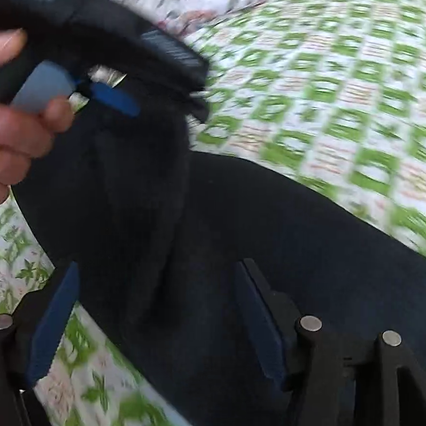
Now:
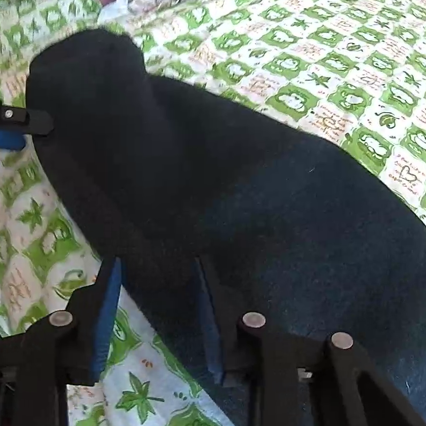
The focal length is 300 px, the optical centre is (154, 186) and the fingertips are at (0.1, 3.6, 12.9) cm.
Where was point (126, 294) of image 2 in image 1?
[80, 305]
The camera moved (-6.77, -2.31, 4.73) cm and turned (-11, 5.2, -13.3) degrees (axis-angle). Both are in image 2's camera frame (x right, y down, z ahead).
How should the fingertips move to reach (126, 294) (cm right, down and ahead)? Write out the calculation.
Same point in image 1: (80, 305)
Lens distortion: too large to triangulate
Estimated depth: about 16.3 cm
Right of the camera: about -1.6 cm
Down from the camera: about 6.2 cm
Offset = (right, down, depth) - fingertips = (-1.6, 6.2, 16.3) - (0.1, 3.6, 12.9) = (-1.7, 2.6, 3.4) cm
Between the fingers? no
